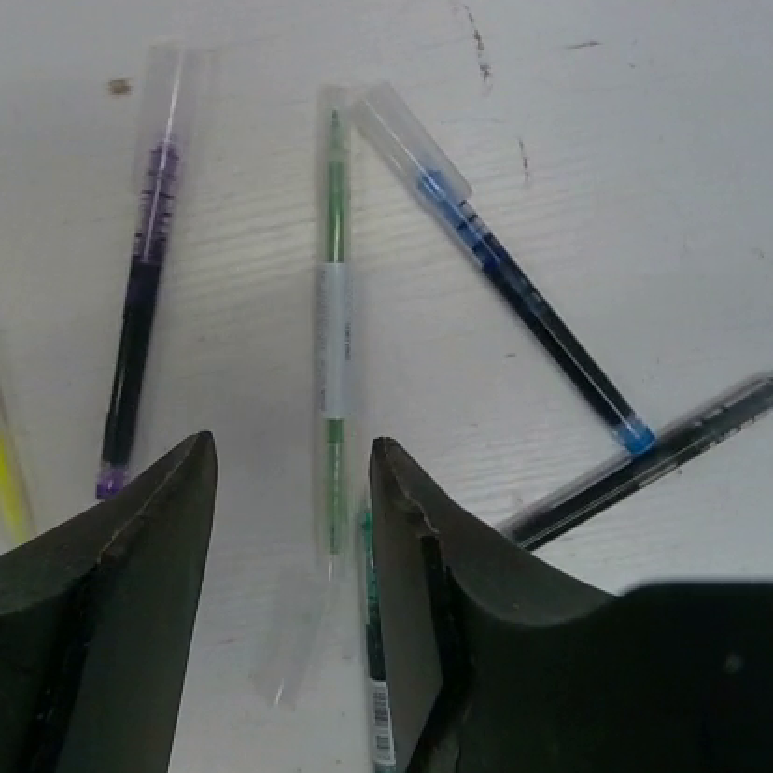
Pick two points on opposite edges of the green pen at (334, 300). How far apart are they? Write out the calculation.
Real size ≈ 15.6 cm
Opposite edges: (334, 88), (334, 577)
Apparent size = 577 - 88 = 489 px
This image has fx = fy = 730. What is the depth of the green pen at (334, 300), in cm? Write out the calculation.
Distance from the camera = focal length · real size / apparent size = 730 · 15.6 / 489 = 23.3 cm
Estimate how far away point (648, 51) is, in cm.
22.5
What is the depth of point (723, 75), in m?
0.23
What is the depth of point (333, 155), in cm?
22.7
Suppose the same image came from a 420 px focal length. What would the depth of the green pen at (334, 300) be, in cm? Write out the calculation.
Distance from the camera = focal length · real size / apparent size = 420 · 15.6 / 489 = 13.4 cm
